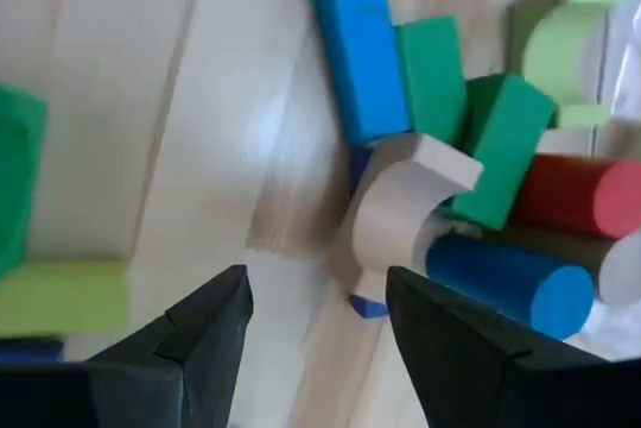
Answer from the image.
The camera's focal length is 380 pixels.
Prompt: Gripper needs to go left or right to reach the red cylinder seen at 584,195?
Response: right

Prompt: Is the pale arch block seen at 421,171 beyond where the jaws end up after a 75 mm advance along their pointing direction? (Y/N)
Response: N

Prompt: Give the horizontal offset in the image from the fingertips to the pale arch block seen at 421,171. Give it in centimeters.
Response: 3.8 cm right

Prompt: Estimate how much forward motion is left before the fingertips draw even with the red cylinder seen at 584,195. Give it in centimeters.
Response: 4.0 cm

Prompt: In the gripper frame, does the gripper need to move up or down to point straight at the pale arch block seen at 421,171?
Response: up

